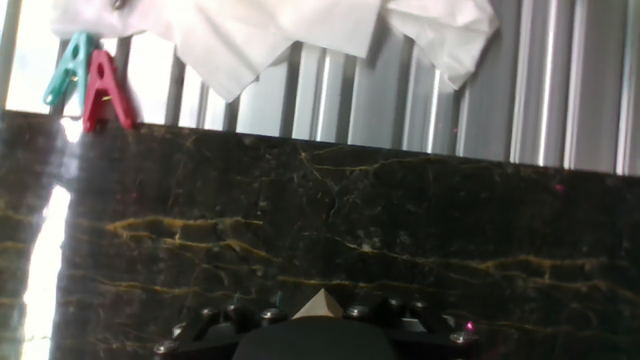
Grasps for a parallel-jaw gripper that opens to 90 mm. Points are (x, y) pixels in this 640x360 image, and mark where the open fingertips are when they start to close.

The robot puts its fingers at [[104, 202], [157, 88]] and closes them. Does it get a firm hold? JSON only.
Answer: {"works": false, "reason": "slips"}

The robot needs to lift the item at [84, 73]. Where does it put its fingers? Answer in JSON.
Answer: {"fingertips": [[44, 63], [158, 117]]}

